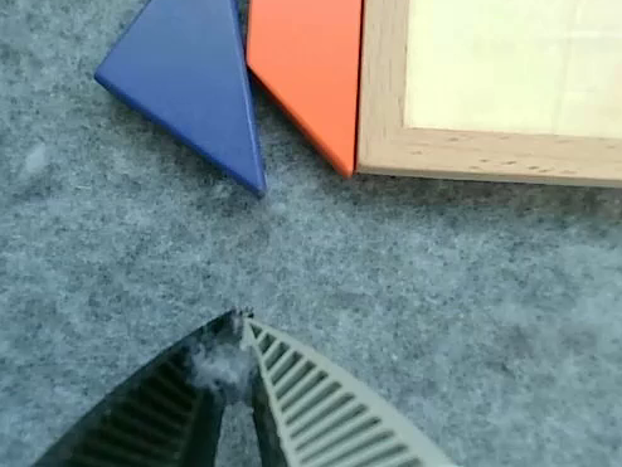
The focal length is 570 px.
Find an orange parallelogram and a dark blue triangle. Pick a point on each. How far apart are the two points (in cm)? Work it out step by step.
Orange parallelogram: at (304, 34), depth ≈ 12.8 cm
Dark blue triangle: at (175, 68), depth ≈ 12.8 cm
Offset across the image ≈ 3.0 cm
Depth offset = 12.8 - 12.8 = 0.0 cm
Straight-line distance = sqrt(offset across the image^2 + depth offset^2) = sqrt(3.0^2 + 0.0^2) = 3.0 cm
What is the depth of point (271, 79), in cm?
12.8
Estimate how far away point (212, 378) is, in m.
0.113
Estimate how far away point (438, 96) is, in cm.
13.2
